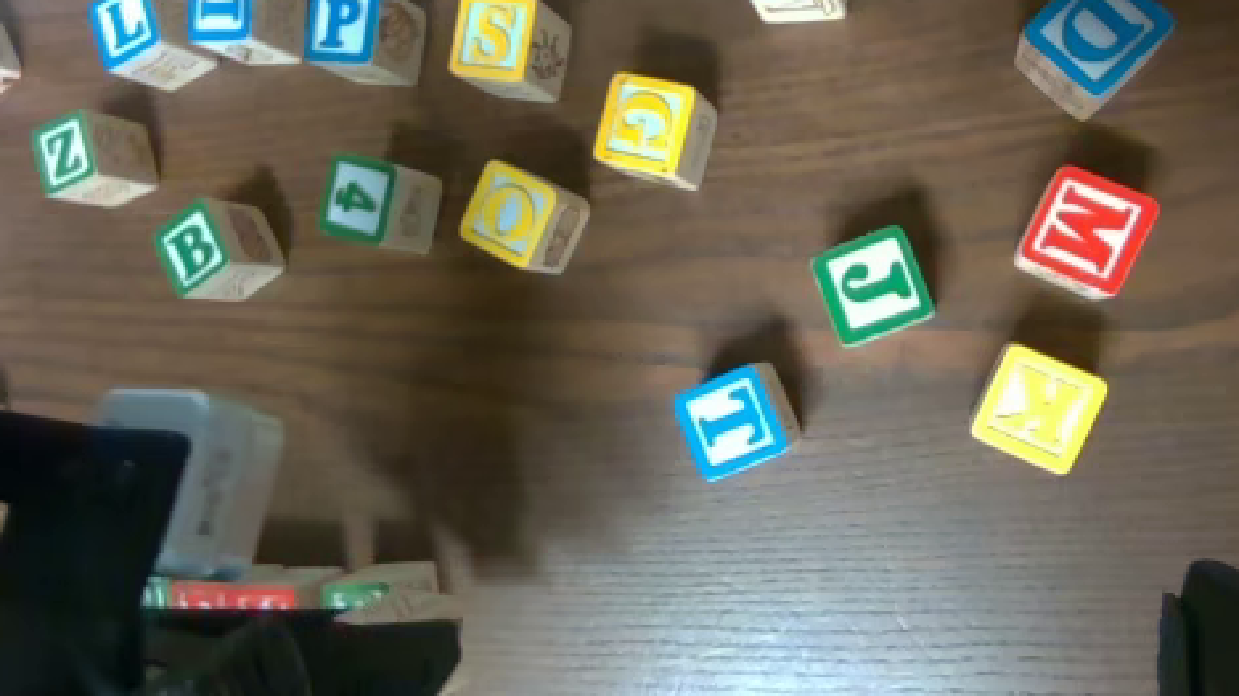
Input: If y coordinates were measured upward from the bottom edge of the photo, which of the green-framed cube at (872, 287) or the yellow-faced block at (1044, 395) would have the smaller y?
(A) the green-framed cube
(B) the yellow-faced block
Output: B
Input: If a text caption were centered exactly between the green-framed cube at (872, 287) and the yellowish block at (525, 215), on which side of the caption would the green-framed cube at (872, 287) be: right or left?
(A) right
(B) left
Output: A
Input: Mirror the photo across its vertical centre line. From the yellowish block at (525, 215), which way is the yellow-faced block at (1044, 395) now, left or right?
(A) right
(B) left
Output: B
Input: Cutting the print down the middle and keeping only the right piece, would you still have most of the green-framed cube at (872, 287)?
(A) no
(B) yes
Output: B
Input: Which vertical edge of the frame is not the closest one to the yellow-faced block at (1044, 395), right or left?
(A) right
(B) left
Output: B
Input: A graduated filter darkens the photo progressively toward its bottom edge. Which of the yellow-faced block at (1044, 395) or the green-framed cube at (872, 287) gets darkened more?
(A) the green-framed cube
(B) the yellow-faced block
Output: B
